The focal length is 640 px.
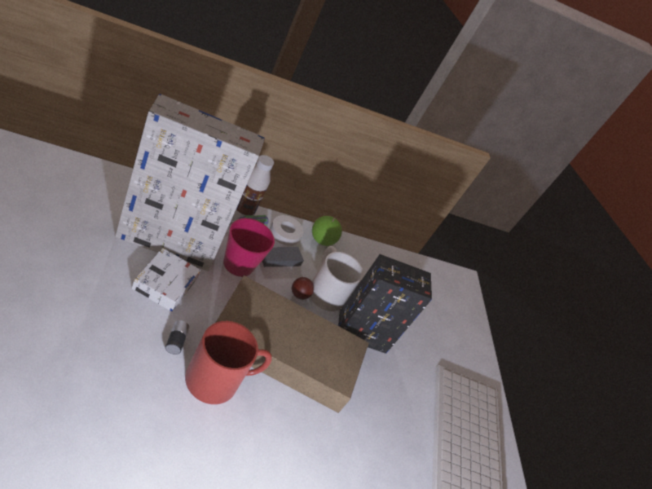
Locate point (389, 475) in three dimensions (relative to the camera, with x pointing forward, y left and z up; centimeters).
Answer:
(103.8, -10.2, -37.3)

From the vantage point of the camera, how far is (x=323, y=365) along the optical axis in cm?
106.9

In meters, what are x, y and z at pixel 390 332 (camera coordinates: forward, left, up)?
(1.163, -0.117, -0.159)

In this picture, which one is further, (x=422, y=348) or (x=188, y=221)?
(x=422, y=348)

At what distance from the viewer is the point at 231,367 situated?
1.047m

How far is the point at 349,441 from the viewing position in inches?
41.36

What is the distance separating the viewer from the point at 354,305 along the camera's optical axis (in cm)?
115.6

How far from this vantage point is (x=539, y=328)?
2.726 meters

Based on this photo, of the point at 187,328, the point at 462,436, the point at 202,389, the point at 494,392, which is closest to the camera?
the point at 202,389

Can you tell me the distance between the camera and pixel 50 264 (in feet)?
3.432

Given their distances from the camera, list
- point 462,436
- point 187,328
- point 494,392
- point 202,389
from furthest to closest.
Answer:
point 494,392 > point 462,436 > point 187,328 > point 202,389

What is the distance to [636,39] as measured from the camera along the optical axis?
98.26 inches

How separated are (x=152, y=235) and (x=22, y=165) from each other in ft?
0.913

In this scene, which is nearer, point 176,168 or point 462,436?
point 176,168

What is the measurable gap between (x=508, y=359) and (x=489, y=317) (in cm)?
19.7

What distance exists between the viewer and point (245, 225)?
1.186 m

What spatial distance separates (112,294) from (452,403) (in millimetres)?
628

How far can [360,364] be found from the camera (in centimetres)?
110.1

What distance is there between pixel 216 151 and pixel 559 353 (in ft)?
6.943

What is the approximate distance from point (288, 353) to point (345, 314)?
6.70 inches

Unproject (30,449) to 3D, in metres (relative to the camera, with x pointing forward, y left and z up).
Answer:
(0.847, 0.389, -0.270)

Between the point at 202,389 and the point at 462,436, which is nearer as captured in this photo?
the point at 202,389

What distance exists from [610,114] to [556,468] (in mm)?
1416
